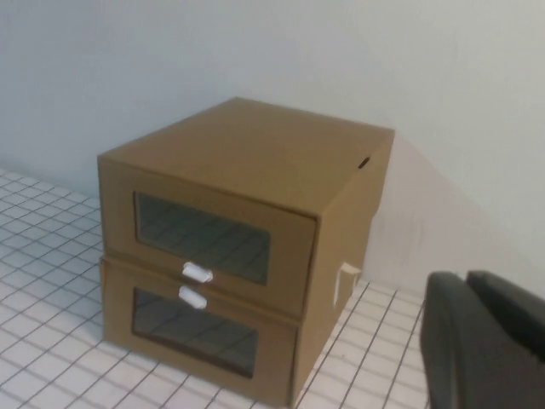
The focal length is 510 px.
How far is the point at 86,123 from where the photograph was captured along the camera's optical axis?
3.480 feet

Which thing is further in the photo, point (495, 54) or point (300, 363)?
point (495, 54)

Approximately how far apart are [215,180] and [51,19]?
650 mm

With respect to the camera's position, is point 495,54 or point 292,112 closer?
point 495,54

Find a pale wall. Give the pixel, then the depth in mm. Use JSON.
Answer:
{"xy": [426, 77], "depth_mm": 757}

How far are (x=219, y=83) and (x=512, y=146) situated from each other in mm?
480

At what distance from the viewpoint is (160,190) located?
591 mm

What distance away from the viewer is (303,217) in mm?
528

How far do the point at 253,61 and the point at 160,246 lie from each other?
0.389 meters

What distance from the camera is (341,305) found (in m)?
0.798

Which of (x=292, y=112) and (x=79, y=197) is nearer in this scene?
(x=292, y=112)

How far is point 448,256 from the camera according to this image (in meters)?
0.848

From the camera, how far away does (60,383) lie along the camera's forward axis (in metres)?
0.658

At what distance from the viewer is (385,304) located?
0.863 m

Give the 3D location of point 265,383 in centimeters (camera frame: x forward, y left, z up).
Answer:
(63.4, 0.0, -21.3)

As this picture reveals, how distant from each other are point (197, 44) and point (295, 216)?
487mm

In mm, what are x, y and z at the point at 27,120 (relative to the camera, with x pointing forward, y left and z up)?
(1127, 516, 195)

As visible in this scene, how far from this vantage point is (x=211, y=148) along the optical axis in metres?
0.663
